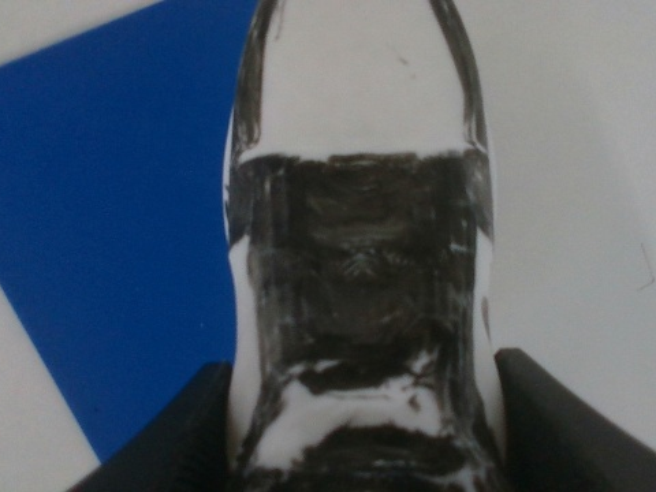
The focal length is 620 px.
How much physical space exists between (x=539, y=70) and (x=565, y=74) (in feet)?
0.033

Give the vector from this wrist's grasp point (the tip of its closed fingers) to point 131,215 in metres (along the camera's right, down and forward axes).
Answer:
(-0.066, -0.040, 0.066)

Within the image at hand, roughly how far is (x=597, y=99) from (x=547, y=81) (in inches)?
0.85

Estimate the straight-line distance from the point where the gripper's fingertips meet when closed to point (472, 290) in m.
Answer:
0.099

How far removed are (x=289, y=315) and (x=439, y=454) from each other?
0.091 feet

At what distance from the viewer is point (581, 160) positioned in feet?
0.714

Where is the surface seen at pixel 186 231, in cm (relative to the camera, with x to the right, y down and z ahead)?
(-4.3, -0.4, 18.9)

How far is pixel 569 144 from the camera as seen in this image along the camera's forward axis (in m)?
0.215

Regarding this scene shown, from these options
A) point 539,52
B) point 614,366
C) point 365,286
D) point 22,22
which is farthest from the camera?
point 614,366

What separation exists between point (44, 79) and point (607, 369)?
21.3cm

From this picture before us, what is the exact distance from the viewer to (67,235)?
0.183 m

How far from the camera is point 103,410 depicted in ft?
0.630

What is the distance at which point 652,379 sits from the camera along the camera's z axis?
0.771 feet

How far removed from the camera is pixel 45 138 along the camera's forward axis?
178 mm

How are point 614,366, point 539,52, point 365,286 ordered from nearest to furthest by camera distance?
point 365,286 → point 539,52 → point 614,366

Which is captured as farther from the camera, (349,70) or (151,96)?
(151,96)

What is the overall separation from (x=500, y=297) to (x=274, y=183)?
14.7 centimetres

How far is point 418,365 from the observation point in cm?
8.5

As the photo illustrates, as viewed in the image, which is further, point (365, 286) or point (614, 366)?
point (614, 366)

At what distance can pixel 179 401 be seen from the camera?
0.330 ft

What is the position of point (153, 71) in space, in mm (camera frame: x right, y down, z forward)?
(-50, -50, 182)

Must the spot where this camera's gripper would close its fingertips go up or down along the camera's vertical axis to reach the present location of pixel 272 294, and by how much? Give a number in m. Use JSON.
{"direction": "up", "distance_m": 0.024}

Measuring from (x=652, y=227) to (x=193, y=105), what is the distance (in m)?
0.169

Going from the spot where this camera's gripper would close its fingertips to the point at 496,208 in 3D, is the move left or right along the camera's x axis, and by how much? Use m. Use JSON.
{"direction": "right", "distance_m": 0.051}

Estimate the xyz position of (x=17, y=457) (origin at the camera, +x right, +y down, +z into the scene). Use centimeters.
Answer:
(-9.2, 6.3, 18.9)

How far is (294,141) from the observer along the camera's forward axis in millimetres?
94
